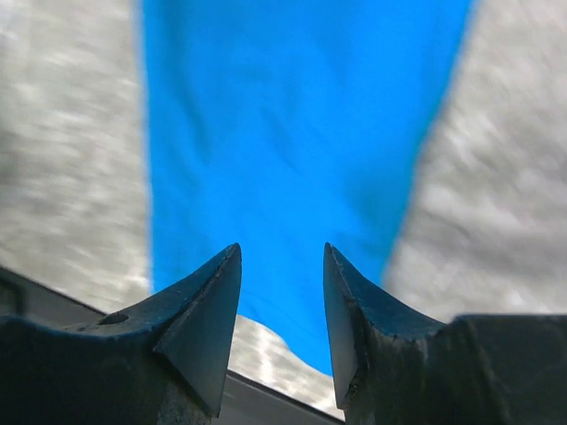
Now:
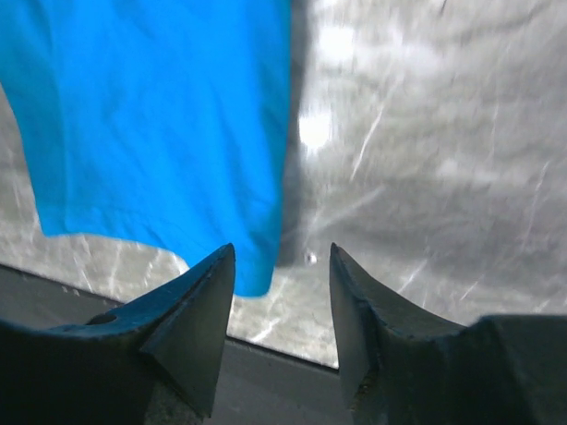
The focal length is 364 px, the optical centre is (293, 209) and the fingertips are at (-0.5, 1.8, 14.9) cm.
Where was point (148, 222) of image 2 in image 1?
[250, 298]
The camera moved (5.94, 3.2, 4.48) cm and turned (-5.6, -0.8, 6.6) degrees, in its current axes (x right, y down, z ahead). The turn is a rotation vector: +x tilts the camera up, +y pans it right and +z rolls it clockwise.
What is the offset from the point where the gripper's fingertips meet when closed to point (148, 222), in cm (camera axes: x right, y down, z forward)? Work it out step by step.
Same point in image 1: (250, 298)
Lens distortion: small
Without the rotation = (250, 298) rotated by (5.6, 0.8, -6.6) degrees = (264, 265)
Disparity in x = 264 - 148 = 116 px
Pixels from centre = 264 - 293 = -29 px
Depth = (focal length * move right - pixels from centre * move ahead) / disparity = (364 * 5.94 - (-29) * 4.48) / 116 = (2162.16 - (-129.92)) / 116 = 2292.08 / 116 = 19.8 cm
Right of the camera = (x - centre x) * depth / focal length = (148 - 293) * 19.8 / 364 = -7.9 cm
Down from the camera = (y - centre y) * depth / focal length = (222 - 209) * 19.8 / 364 = 0.7 cm
From the fingertips = (right, down, depth) - fingertips = (-7.9, 0.7, 19.8) - (-0.5, 1.8, 14.9) = (-7.4, -1.1, 4.9) cm
Would the fingertips close on that exact spot? no
